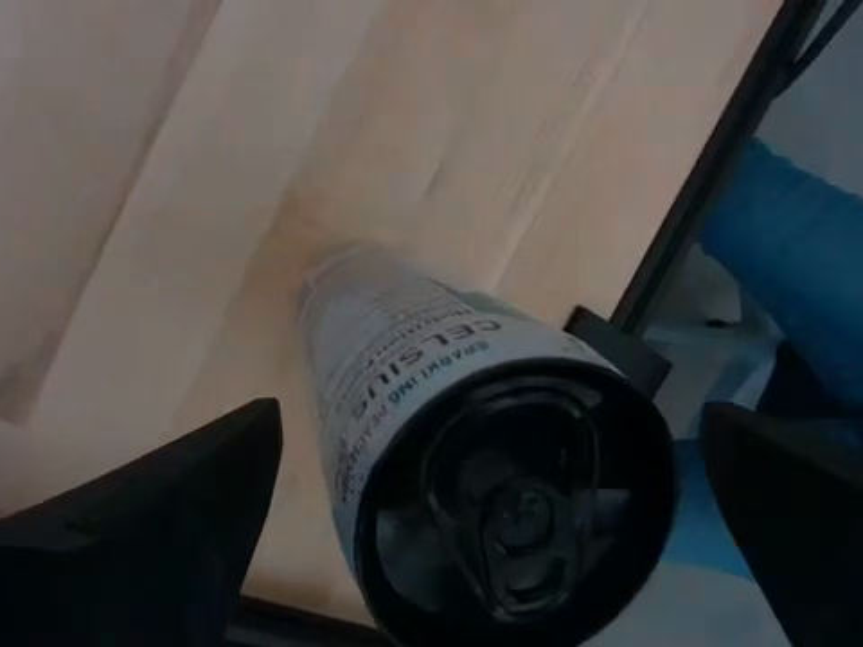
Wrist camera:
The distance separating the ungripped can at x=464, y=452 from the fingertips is 1.8 cm.
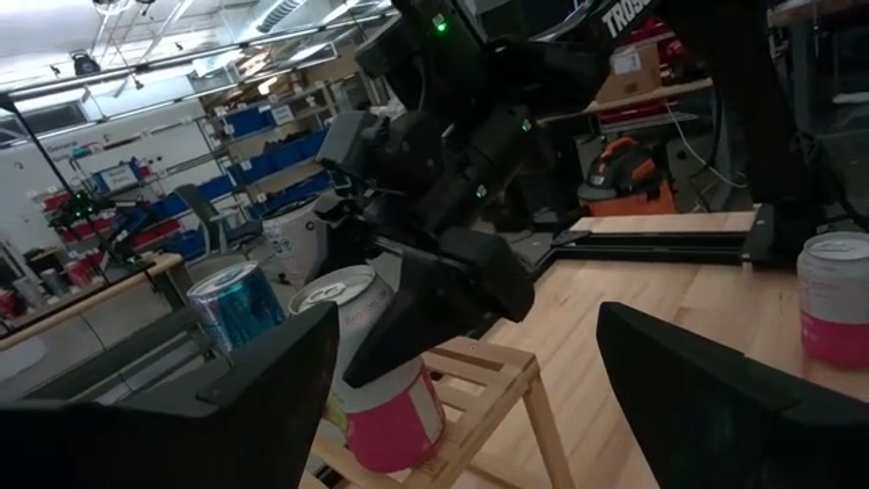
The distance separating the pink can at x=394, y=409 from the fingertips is 16.8 cm.
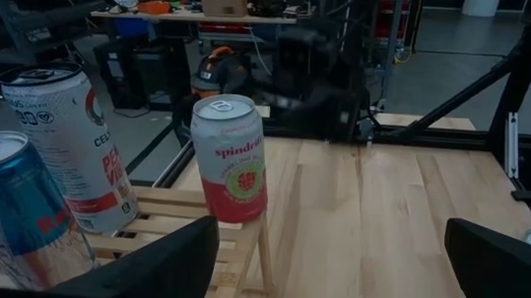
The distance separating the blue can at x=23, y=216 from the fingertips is 22.3 cm.
